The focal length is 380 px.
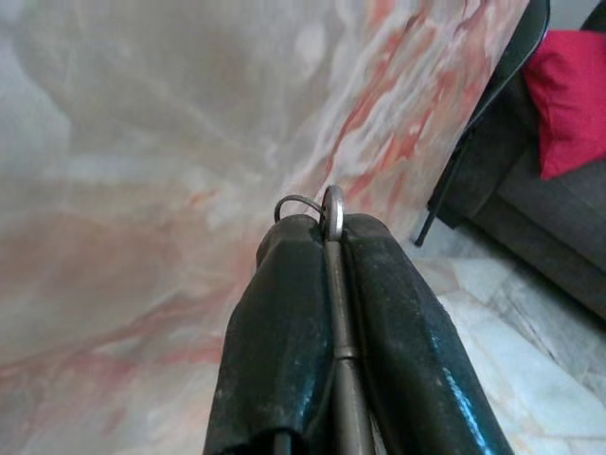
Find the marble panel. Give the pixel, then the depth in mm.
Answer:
(143, 171), 162 mm

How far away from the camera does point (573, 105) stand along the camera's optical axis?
2.916 feet

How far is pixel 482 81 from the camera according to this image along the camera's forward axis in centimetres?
47.5

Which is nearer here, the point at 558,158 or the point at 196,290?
the point at 196,290

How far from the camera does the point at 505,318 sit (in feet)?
3.568

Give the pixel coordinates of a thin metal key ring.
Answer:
[332,211]

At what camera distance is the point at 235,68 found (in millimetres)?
167

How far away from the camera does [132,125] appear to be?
14.5 centimetres

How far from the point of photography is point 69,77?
0.120 m

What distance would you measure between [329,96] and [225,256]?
4.77 inches

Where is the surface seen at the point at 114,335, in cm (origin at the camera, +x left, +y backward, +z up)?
(10.5, -21.1, -6.3)

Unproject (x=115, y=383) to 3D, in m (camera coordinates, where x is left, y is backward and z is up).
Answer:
(0.119, -0.240, -0.102)

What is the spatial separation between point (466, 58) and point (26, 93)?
1.265 ft

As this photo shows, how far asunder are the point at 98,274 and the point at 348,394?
0.156 meters

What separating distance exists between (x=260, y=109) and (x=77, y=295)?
0.405 feet

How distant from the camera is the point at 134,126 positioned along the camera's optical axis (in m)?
0.147

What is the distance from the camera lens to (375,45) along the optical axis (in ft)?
0.806

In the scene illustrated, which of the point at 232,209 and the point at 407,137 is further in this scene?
the point at 407,137

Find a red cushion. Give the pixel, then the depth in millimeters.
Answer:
(568,84), 885 millimeters

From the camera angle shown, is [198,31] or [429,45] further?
[429,45]
